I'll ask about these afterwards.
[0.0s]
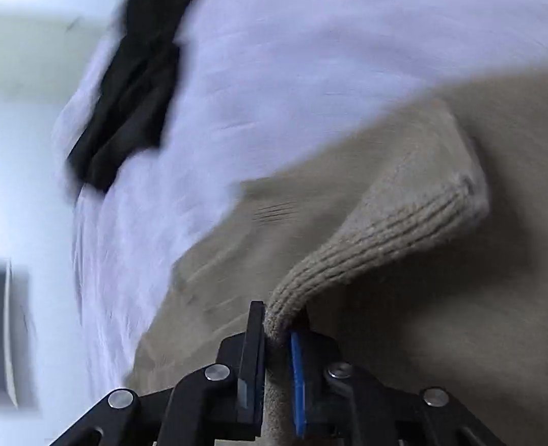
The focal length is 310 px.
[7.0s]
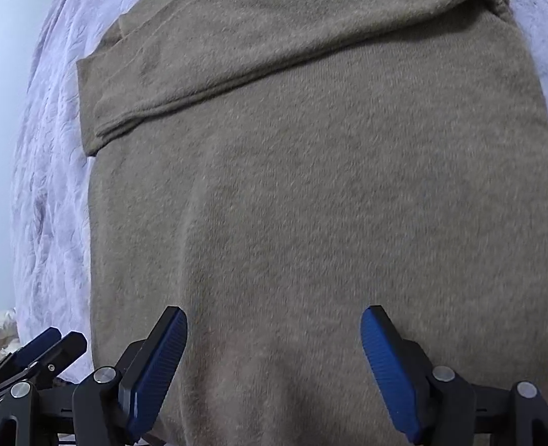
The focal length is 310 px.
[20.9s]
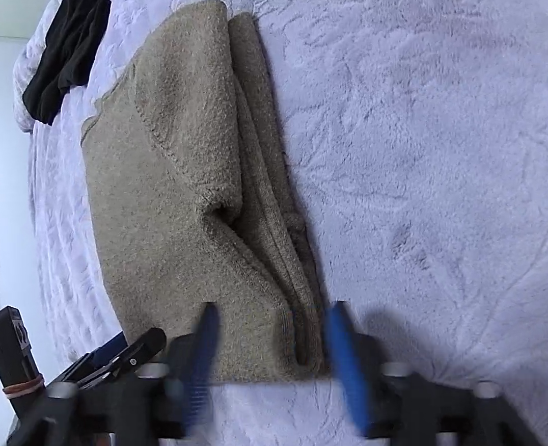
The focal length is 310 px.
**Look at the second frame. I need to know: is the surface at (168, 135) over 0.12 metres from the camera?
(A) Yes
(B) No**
A

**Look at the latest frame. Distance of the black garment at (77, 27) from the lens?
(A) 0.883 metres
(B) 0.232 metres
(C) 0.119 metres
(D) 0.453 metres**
D

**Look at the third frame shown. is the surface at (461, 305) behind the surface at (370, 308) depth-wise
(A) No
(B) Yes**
A

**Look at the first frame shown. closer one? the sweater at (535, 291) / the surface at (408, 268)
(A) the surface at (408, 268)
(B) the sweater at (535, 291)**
B

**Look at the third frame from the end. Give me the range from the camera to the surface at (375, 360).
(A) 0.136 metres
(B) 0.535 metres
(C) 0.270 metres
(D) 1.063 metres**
A

